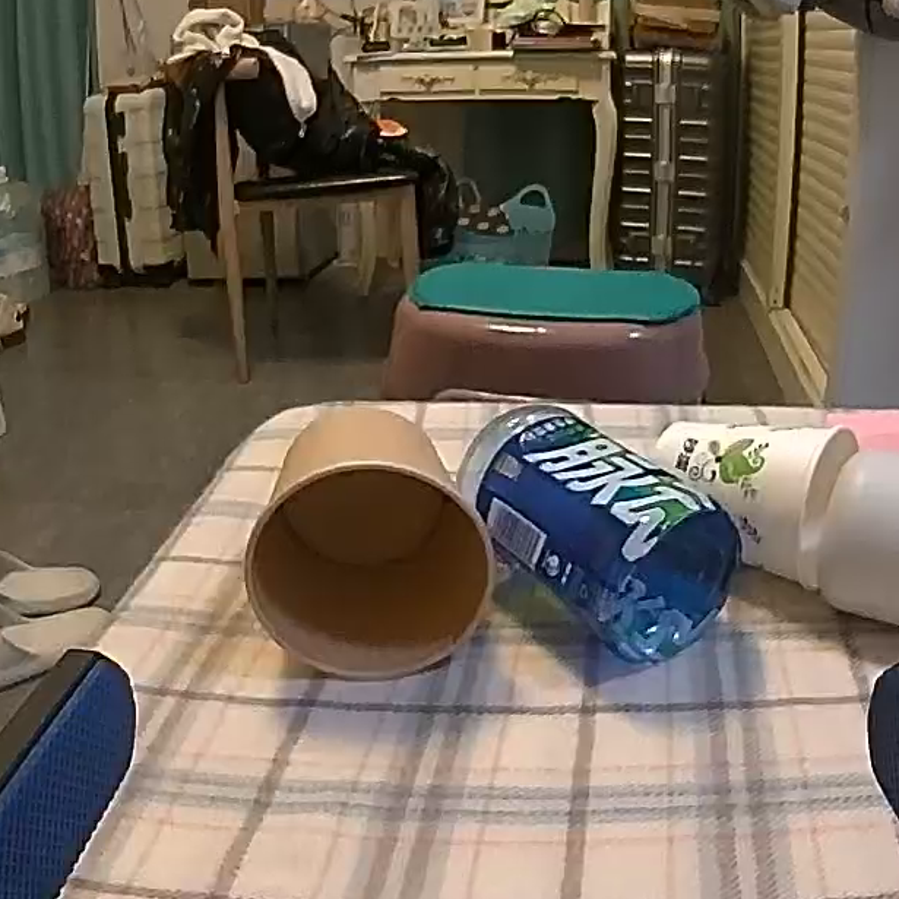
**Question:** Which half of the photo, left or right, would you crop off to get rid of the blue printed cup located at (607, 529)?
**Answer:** Right

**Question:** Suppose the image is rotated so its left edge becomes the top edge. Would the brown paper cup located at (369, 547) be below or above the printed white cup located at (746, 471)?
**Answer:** Above

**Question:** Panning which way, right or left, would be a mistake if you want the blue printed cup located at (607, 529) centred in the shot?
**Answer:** Left

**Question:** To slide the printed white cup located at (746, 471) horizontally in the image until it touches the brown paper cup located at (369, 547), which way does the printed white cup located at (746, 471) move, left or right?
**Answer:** Left

